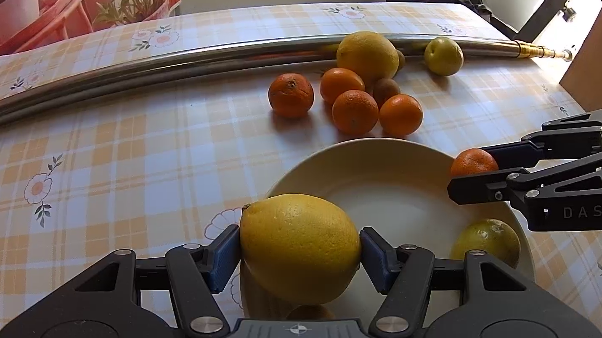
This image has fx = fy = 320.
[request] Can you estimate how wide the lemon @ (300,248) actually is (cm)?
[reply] Around 5.1 cm
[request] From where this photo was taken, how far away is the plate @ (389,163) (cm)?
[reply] Around 22.7 cm
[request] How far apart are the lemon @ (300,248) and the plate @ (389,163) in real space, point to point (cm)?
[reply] Around 13.0 cm
